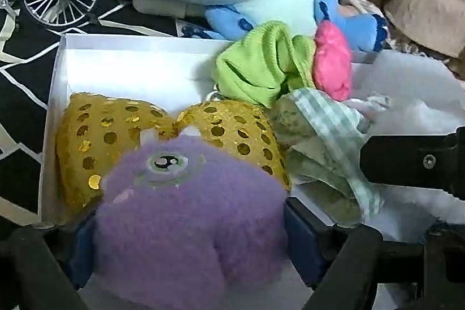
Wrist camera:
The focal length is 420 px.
| depth to the green checked cloth | 193 millimetres. |
| closer: the white box near (167,73) or the purple plush | The purple plush. |
| line length the purple plush near (189,221) to the green checked cloth near (318,131) | 96 millimetres. |
| required jaw opening for the purple plush | 63 millimetres. |
